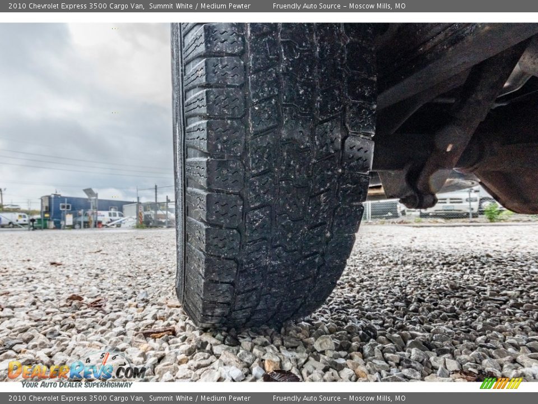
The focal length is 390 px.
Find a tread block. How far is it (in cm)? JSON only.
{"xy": [213, 41], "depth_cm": 44.4}
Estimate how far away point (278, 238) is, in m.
0.483
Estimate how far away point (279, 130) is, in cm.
45.3
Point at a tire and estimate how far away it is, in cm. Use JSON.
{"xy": [268, 164], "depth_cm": 45.8}
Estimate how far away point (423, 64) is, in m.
0.498
